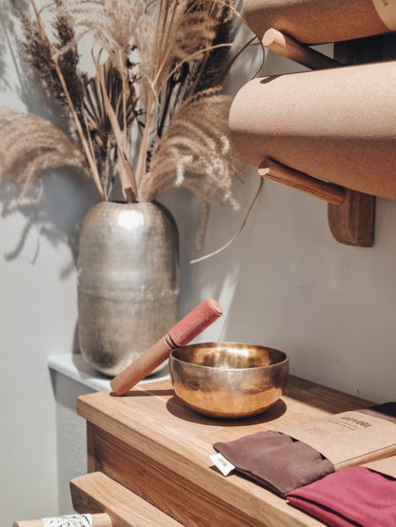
In camera coordinates, the brass singing bowl at pixel (228, 378) has a depth of 1.23 meters.
In this image, the depth of the dark red folded cloth at pixel (275, 460) is roughly 1.11 meters.
The wooden dowel peg at pixel (302, 182) sits 1.25 meters from the camera.
distance from the brass singing bowl at pixel (228, 378) to the dark red folded cloth at pixel (275, 460) is roughly 0.16 meters
The spot at (360, 259) appears at a camera distance of 1.39 meters.
The range from the camera to the wooden striker stick at pixel (168, 345) is 1.35 meters.
